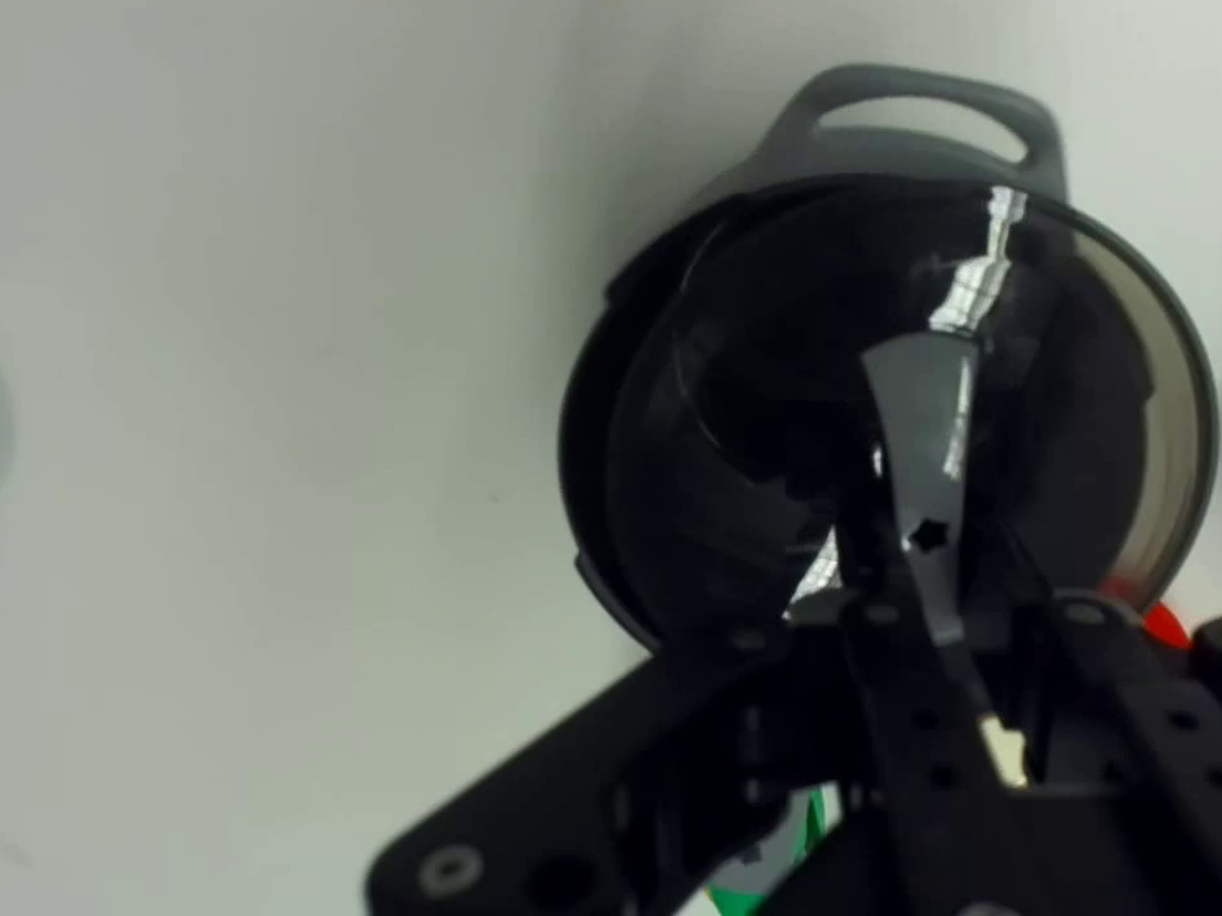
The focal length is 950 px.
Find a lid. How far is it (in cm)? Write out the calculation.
Location: (907, 256)
Edge pixels: (615, 415), (1205, 379)
Apparent size = √((1205 - 615)² + (415 - 379)²) = 591 px
True size ≈ 10.9 cm
Depth = focal length · true size / apparent size = 950 · 10.9 / 591 = 17.5 cm
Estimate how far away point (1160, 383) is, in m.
0.173
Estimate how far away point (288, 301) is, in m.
0.266
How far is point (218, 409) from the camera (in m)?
0.282
